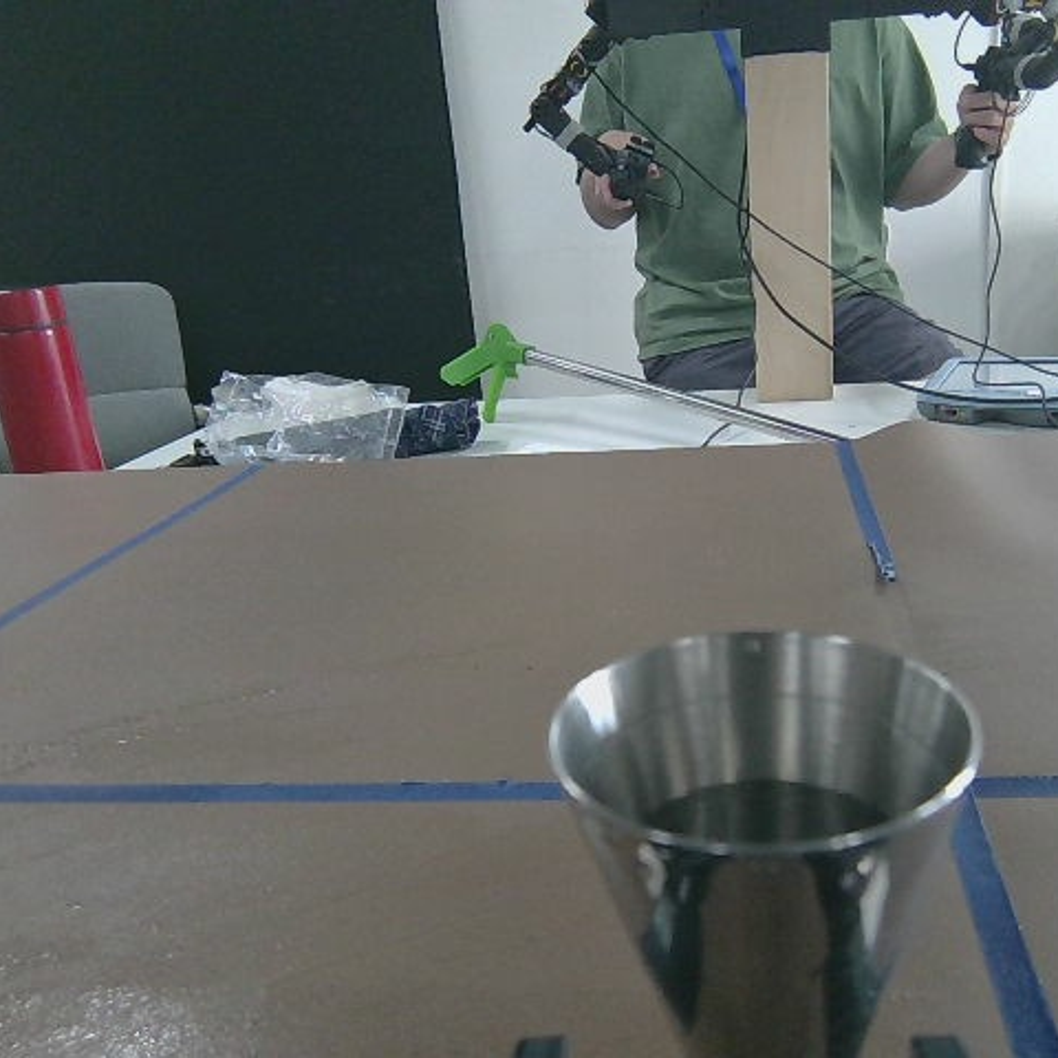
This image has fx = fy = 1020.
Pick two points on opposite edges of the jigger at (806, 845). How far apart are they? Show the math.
Actual size ~ 4.0 cm
Opposite edges: (589, 845), (944, 845)
Size in the image = 944 - 589 = 355 px
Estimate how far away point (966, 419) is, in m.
1.11
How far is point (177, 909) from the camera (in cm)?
27.0
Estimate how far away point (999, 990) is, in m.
0.23
